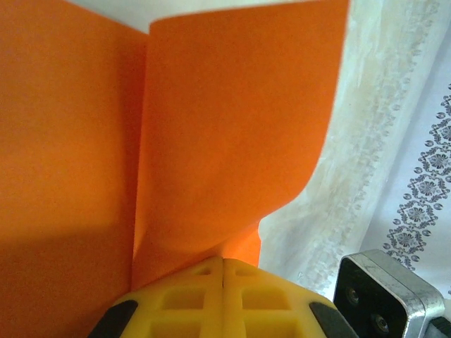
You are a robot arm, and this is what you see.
the paper at column 225, row 127 alignment move from the tool axis: Right 0.0 centimeters and up 5.3 centimeters
